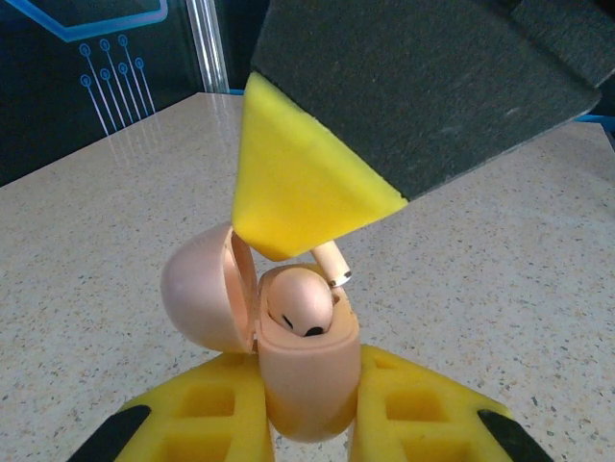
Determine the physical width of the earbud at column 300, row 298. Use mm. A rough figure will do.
13
